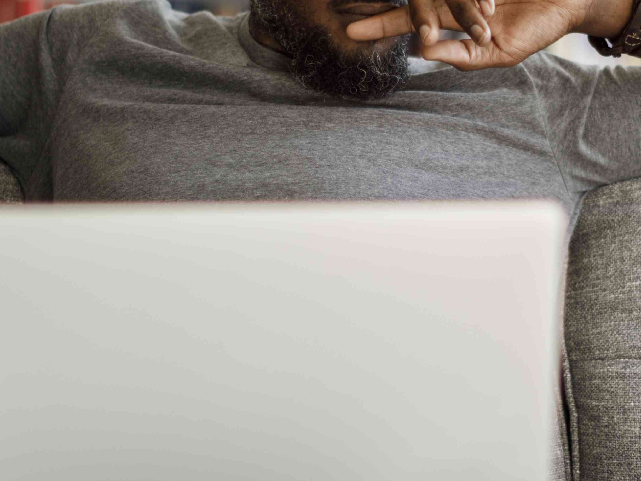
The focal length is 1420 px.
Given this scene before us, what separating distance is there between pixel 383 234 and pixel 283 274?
0.20 feet

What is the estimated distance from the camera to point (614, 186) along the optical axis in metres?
1.44

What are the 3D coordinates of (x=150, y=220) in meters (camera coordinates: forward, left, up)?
(0.81, 0.09, 0.01)

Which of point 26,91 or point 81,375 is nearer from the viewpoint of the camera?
point 81,375

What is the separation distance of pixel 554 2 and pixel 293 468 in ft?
2.40

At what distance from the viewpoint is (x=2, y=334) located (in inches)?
32.9

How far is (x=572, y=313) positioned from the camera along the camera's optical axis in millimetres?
1398

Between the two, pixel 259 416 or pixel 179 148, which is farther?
pixel 179 148

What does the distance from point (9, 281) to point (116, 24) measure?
780 mm

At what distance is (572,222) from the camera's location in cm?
143

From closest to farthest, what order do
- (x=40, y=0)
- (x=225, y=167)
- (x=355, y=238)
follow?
(x=355, y=238)
(x=225, y=167)
(x=40, y=0)

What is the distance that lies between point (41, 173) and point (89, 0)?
1.40 m

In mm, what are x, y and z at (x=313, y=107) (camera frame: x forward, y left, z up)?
(1448, 6, 135)

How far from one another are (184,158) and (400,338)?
2.02ft

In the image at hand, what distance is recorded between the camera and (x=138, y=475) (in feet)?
2.76

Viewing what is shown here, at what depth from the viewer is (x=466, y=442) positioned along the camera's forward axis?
83 centimetres

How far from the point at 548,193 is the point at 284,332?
0.65m

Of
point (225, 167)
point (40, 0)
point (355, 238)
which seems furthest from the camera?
point (40, 0)

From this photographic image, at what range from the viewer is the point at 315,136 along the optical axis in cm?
140

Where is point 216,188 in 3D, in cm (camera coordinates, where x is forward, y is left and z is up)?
(136, 10, 5)

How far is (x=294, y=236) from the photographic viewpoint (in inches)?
31.8

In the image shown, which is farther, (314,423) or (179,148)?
(179,148)

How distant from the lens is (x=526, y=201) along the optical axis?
133cm
